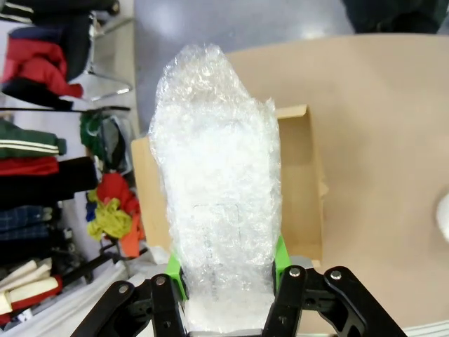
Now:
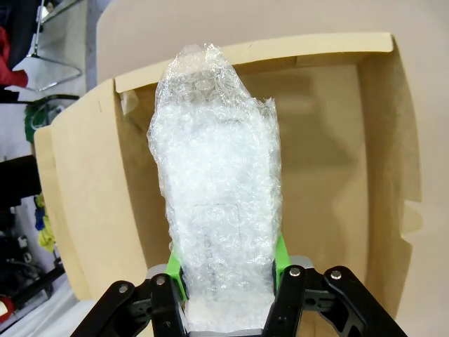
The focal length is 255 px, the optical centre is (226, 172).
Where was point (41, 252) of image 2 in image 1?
[85, 243]
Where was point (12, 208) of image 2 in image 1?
[59, 203]
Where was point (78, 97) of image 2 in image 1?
[129, 108]
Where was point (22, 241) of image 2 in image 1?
[67, 232]
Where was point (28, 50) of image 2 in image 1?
[84, 67]
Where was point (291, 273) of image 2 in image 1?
on the gripper
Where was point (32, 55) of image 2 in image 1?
[88, 72]
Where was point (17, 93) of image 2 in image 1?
[71, 103]
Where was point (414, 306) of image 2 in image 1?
[360, 258]
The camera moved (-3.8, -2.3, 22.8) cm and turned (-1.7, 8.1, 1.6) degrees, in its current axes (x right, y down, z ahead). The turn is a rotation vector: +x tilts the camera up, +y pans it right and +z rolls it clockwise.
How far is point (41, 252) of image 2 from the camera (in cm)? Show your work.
Match in image 1: (85, 243)
Lens distortion: too large to triangulate
Depth ≈ 160.4 cm
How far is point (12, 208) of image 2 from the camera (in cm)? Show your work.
Match in image 1: (59, 203)
Lens distortion: too large to triangulate
Depth ≈ 163.2 cm
